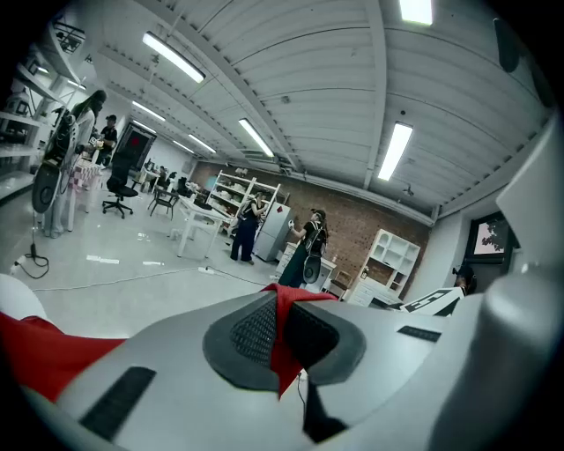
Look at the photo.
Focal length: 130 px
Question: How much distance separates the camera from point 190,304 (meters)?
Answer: 1.032 meters

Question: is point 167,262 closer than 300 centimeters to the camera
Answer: yep

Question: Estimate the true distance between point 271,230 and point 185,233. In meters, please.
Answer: 1.942 meters

